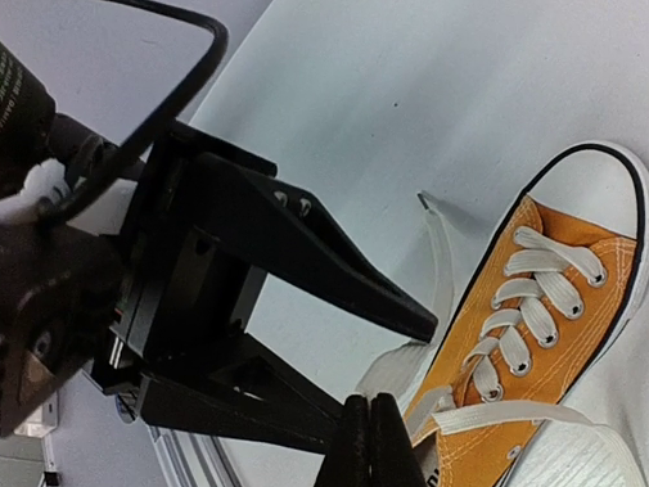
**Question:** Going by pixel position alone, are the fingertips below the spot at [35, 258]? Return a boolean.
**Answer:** True.

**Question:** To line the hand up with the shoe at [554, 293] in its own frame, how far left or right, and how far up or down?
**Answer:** Go 3.0 in to the right and 1.2 in down.

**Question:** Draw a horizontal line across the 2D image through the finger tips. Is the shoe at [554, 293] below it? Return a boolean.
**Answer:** False.

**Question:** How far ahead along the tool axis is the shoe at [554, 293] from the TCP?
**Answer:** 3.0 in ahead.

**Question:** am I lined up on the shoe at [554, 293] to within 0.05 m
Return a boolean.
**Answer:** false

